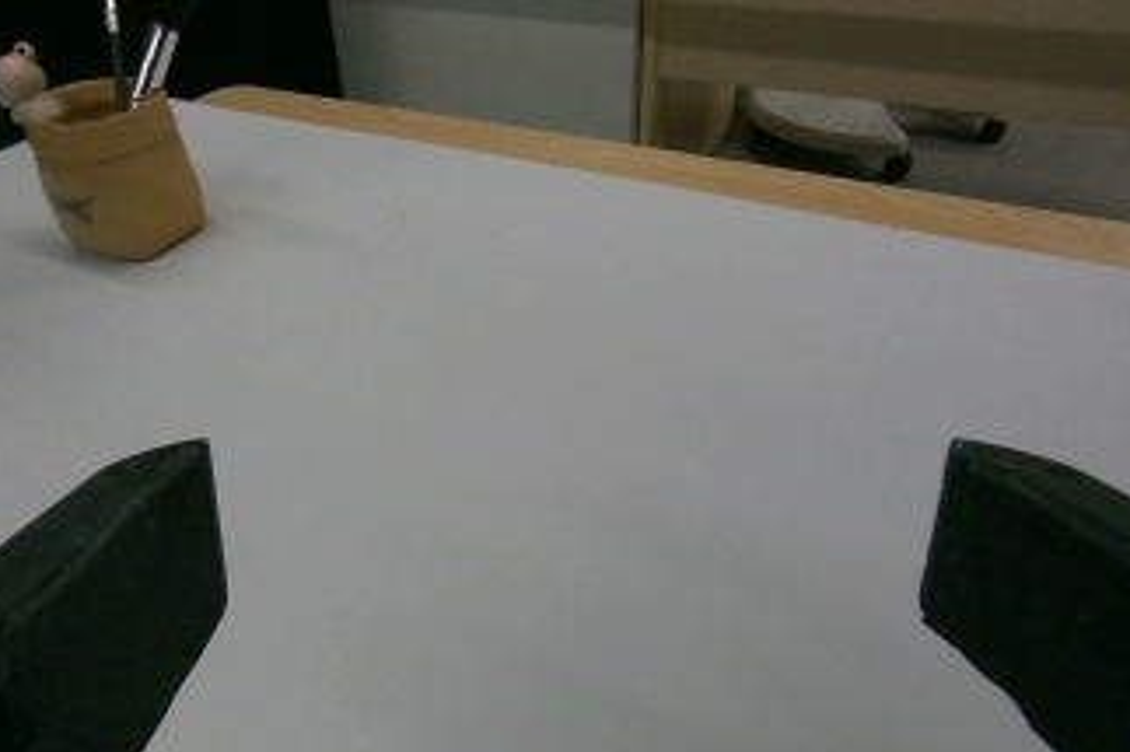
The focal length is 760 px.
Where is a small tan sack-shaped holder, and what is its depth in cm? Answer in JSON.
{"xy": [120, 183], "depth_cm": 39.4}
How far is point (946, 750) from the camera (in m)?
0.19
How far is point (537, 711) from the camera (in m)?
0.21
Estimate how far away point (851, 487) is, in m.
0.26
